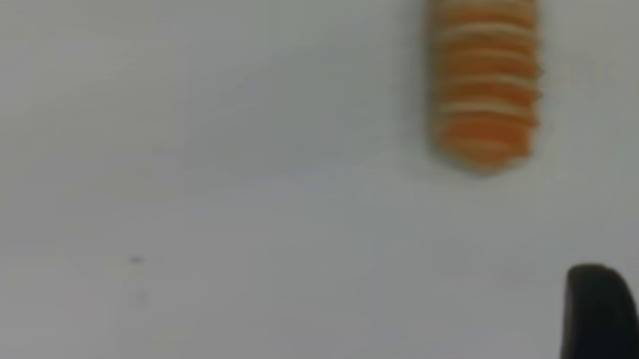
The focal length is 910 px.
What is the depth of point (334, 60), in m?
0.53
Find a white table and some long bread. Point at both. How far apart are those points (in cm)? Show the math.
White table: pixel (184, 202), depth ~ 50.0 cm
Long bread: pixel (485, 42), depth ~ 49.5 cm
Gap in the image plane ~ 18.5 cm
Depth gap = 50.0 - 49.5 = 0.5 cm
Total distance = sqrt(gap in the image plane**2 + depth gap**2) = sqrt(18.5**2 + 0.5**2) = 18.5 cm
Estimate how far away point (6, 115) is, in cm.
51.7
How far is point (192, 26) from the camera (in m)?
0.54
